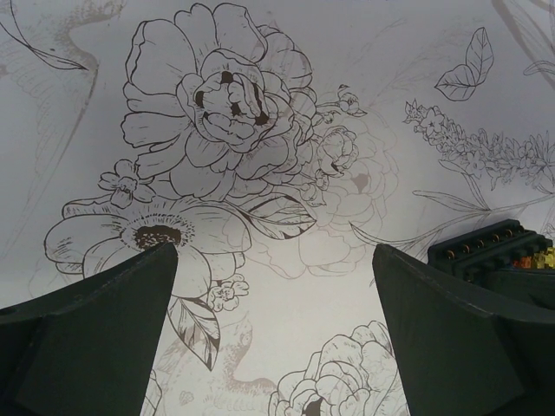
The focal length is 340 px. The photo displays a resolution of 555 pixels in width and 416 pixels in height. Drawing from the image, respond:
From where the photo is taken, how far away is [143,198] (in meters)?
0.17

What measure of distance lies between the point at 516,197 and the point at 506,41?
12.5 cm

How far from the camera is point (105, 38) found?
0.16 meters

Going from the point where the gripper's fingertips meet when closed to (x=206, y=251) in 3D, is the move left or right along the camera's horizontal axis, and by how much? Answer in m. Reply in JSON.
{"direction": "left", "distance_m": 0.033}

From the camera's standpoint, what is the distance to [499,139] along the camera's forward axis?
0.27m

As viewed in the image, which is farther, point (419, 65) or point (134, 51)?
point (419, 65)

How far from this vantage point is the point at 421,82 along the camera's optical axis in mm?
234

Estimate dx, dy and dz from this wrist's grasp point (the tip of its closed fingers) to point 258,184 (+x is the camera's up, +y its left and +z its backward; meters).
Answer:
(0.032, 0.005, -0.046)

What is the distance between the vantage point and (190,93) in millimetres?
177

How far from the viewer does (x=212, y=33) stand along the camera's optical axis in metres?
0.18

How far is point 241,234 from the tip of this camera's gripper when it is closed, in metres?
0.05

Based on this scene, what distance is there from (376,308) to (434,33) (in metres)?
0.20

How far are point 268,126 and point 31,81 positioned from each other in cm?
11.4

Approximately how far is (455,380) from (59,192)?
172 millimetres

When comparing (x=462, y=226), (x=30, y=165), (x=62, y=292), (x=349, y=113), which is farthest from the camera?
(x=462, y=226)

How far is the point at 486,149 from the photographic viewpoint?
26.5 cm

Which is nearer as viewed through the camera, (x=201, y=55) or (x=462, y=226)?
(x=201, y=55)

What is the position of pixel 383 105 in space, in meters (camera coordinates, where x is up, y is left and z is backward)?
(0.069, -0.070, -0.224)

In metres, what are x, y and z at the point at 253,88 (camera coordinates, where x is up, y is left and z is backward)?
(0.067, 0.014, -0.189)

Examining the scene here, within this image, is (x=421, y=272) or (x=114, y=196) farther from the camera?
(x=114, y=196)

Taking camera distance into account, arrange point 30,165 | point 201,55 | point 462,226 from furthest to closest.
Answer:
point 462,226
point 201,55
point 30,165

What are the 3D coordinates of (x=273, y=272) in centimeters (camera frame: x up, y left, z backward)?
(-3.8, 0.3, -20.5)

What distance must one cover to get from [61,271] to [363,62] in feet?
0.68

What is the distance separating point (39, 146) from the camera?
0.15 metres

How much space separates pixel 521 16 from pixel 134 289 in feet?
1.10

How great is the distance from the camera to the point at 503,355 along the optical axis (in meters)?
0.06

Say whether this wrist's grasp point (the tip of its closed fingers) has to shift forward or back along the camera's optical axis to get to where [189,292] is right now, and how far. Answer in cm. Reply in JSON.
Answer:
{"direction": "forward", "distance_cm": 3.7}
